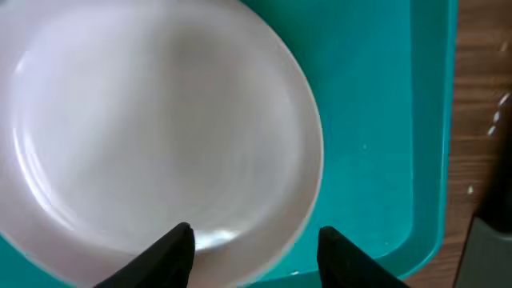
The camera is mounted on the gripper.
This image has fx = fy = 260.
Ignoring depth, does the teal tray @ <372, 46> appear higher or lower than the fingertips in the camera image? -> higher
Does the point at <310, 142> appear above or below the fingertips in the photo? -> above
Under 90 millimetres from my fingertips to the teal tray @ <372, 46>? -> nope
